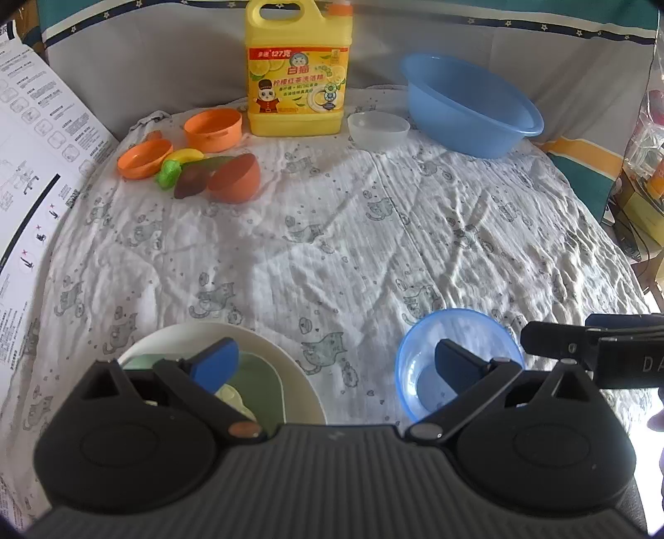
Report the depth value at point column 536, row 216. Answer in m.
0.378m.

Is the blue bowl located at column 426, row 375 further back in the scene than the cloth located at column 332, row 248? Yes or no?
No.

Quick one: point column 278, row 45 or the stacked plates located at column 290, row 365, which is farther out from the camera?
Point column 278, row 45.

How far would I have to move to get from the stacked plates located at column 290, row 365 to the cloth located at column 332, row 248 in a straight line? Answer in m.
0.134m.

